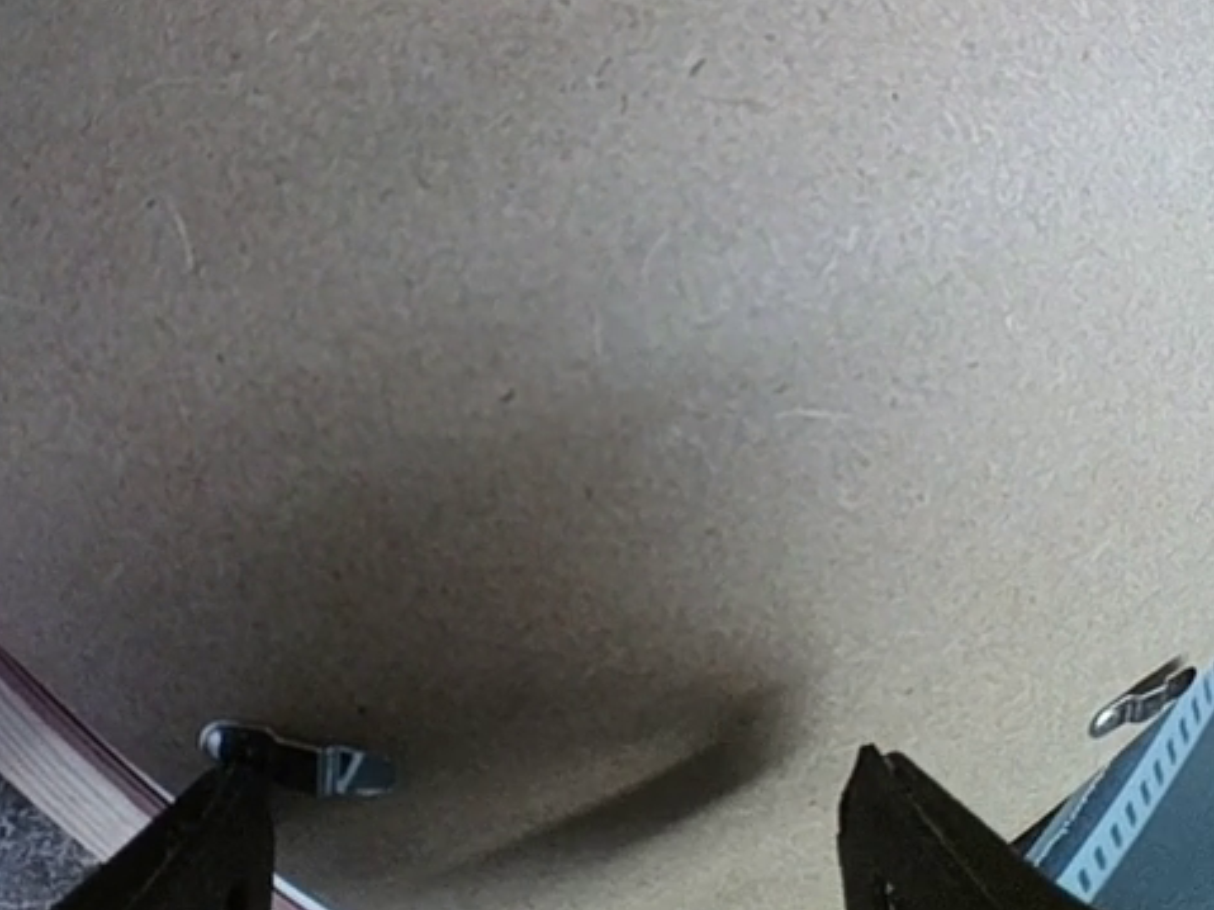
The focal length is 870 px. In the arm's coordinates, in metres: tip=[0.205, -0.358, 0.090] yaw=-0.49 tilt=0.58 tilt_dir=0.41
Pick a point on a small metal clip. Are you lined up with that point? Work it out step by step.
Small metal clip: at (1164, 685)
Where the gripper would land: (536, 789)
Error right in the image ≈ 0.109 m
Error up in the image ≈ -0.005 m (as if seen from straight overhead; perspective puts the point's pixel above the landing spot)
Image right, in the arm's axes = (cos(yaw), sin(yaw)) = (cos(-0.49), sin(-0.49)) = (0.882, -0.471)
Image up, in the arm's axes = (-sin(yaw), cos(yaw)) = (0.471, 0.882)
Move = error right × image right + error up × image up = 0.109 × (0.882, -0.471) + (-0.005) × (0.471, 0.882) = (0.094, -0.056) m
Goal = tip + move = (0.205, -0.358) + (0.094, -0.056) = (0.299, -0.414) m
Length of the move = √(0.094² + (-0.056)²) = 0.109 m
Lined up (within 0.02 m)? 0.109 ≥ 0.02, so no
